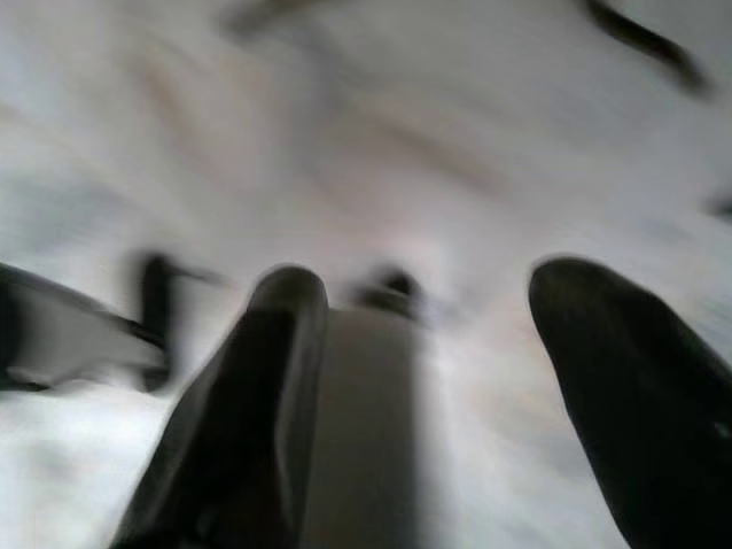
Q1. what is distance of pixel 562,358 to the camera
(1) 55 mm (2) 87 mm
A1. (2)

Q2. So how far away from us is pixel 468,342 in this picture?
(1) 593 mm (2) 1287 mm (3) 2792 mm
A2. (1)

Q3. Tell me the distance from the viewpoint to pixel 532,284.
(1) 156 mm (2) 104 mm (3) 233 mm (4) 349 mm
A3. (2)

